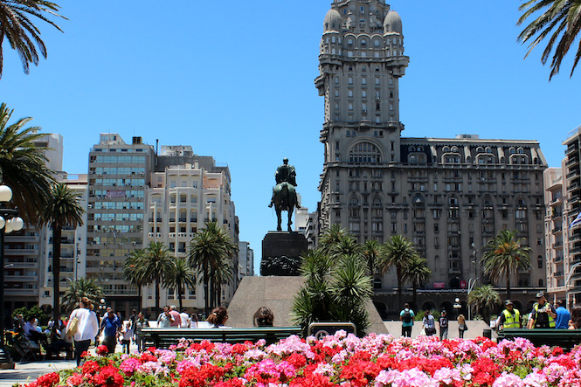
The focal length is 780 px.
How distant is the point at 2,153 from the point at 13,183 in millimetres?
1501

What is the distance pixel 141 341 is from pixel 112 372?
73.2 feet

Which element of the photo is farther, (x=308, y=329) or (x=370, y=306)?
(x=370, y=306)

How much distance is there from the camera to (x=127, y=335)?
3549 cm

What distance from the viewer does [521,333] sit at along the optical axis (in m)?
16.0

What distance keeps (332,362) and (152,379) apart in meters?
2.31

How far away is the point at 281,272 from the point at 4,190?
403 inches

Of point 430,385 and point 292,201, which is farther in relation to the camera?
point 292,201

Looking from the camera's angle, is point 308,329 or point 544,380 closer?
point 544,380

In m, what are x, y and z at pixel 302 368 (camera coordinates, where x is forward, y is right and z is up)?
(8.08, 0.13, -1.82)

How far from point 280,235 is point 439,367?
859 inches

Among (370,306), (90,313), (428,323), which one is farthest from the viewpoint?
(428,323)

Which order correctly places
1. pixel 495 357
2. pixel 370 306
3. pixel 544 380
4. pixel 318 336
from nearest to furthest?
pixel 544 380, pixel 495 357, pixel 318 336, pixel 370 306

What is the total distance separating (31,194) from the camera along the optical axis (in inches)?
1493

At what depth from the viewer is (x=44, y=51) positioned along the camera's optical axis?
30.9 meters

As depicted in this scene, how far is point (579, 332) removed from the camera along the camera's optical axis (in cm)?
1573

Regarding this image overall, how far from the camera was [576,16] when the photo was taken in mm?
24851

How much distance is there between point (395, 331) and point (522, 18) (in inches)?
981

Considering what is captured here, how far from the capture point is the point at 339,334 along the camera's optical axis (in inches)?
472

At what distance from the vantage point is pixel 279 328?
17.9 meters

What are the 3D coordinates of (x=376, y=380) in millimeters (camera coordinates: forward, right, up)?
(6541, 728, -1588)

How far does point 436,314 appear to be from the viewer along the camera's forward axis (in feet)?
257

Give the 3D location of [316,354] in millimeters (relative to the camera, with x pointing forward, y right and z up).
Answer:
(10547, 360, -2191)
